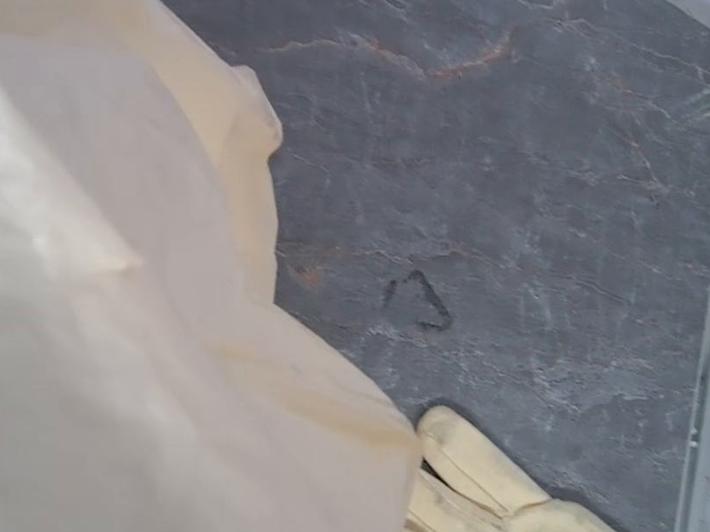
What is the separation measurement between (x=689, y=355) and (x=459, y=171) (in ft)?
0.732

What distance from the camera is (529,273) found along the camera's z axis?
0.404 m

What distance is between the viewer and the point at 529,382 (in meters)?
0.390

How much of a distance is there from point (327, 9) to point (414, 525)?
12.01 inches

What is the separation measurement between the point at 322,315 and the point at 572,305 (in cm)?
18.3

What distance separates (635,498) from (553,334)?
12.5 cm

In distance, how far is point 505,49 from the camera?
1.402 feet

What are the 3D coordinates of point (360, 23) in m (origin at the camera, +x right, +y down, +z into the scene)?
(0.004, -0.146, 0.392)

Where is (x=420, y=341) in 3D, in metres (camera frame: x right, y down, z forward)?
(0.042, 0.045, 0.369)

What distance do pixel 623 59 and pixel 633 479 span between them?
0.294m

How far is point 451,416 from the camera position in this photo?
35.7cm

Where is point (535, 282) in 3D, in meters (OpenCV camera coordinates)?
(0.124, 0.012, 0.405)

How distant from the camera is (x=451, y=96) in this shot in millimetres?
406

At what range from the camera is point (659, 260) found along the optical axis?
1.460ft

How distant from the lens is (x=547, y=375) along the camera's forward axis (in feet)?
1.299

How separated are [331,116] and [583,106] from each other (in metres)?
0.197

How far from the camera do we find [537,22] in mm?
441

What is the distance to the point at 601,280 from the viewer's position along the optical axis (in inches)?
16.71
